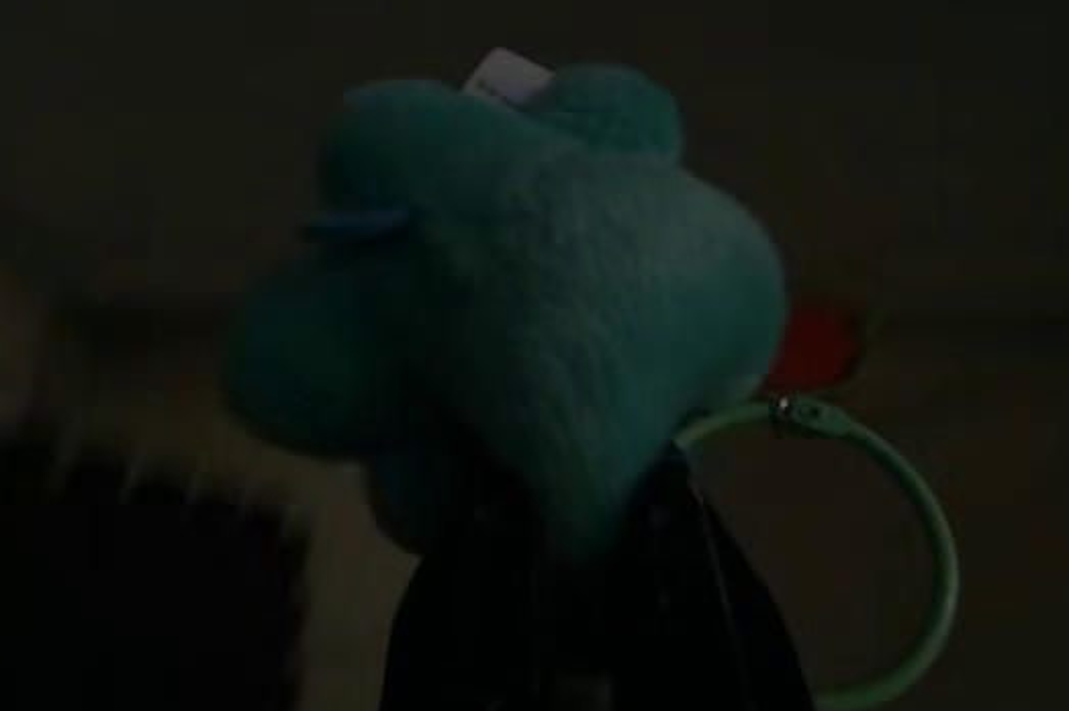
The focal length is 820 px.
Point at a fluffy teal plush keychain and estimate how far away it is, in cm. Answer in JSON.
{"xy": [522, 295], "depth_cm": 8.6}
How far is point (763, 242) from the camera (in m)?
0.104
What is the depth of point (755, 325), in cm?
10.0
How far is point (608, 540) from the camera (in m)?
0.083
